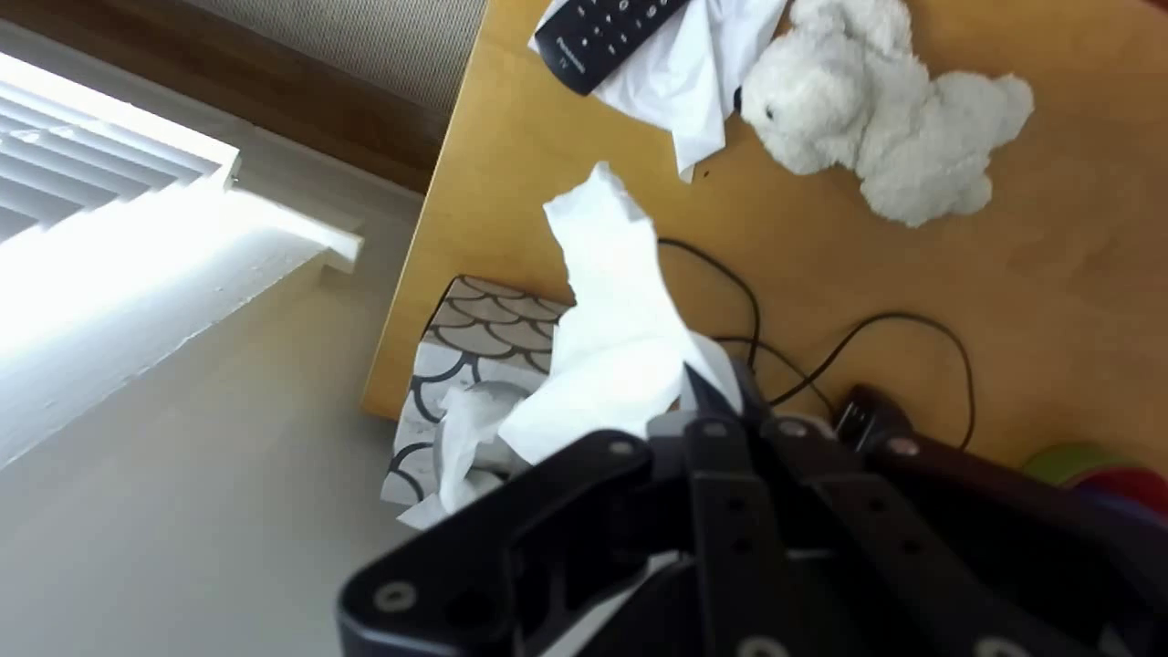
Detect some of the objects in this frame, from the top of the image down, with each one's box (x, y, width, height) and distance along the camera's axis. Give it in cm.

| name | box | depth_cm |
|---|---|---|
| white teddy bear | [740, 0, 293, 227] | 38.7 |
| black remote control | [535, 0, 151, 95] | 41.8 |
| white window blind | [0, 54, 238, 189] | 58.0 |
| tissue box | [381, 276, 187, 230] | 41.2 |

